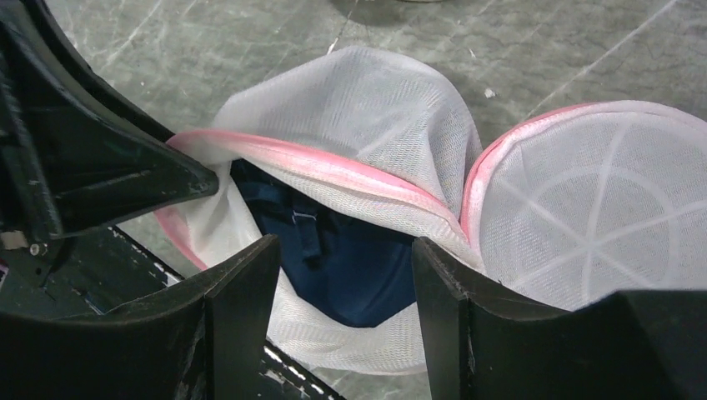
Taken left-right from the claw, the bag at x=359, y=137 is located 0.5 centimetres right.
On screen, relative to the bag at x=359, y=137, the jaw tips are lower.
